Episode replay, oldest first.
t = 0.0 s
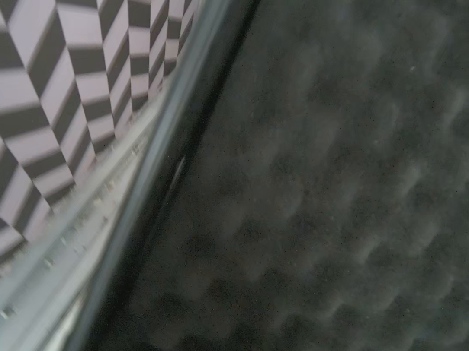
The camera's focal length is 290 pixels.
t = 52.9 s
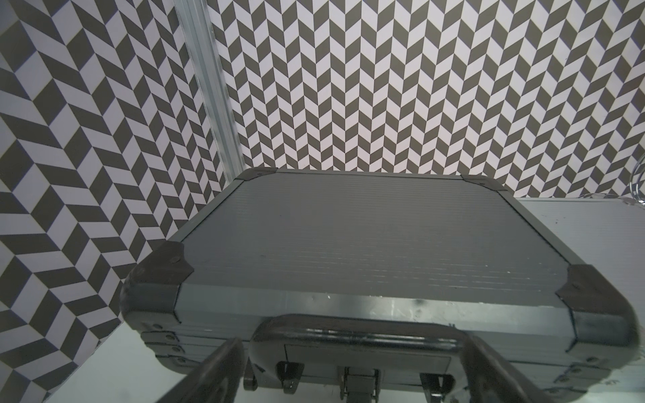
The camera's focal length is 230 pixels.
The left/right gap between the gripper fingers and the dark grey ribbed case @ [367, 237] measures 30 millimetres right.
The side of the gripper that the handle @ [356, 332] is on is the right.
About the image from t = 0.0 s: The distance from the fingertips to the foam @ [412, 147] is 95 millimetres.
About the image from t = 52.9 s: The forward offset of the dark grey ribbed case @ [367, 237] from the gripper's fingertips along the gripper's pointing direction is 85 millimetres.
